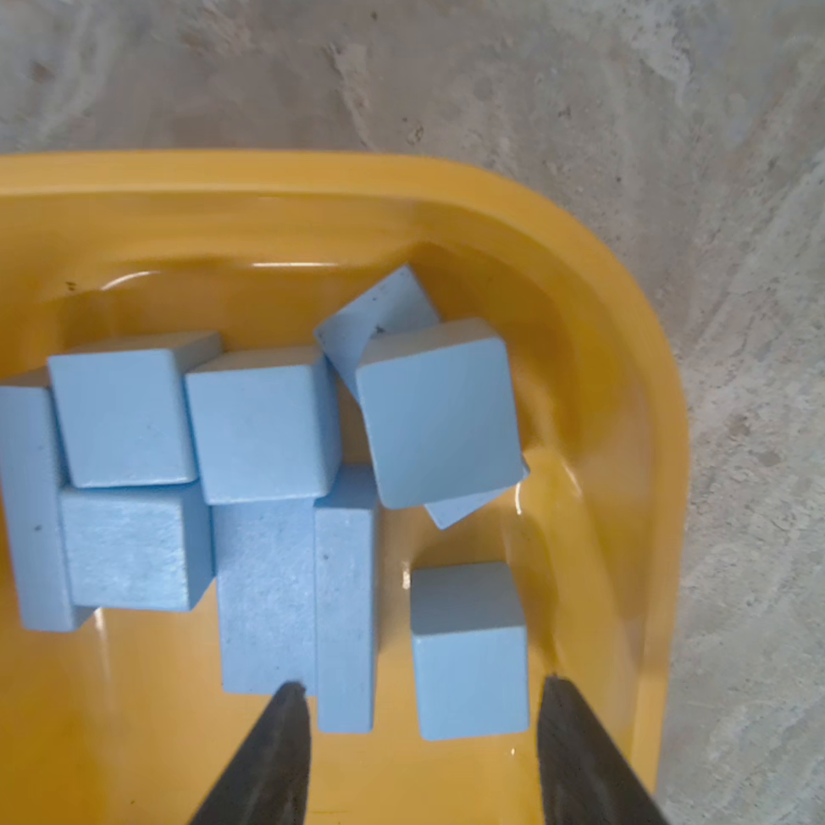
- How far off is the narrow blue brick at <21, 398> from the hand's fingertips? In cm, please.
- Close to 11.1 cm.
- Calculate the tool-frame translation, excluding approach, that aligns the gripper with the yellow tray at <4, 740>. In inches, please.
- It's 4.4 in left and 2.3 in down in the gripper's frame.
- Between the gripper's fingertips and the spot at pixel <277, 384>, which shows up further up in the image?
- The spot at pixel <277, 384> is further up in the image.
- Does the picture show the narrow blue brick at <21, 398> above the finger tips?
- Yes.
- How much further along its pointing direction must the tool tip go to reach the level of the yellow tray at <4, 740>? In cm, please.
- Approx. 3.0 cm.
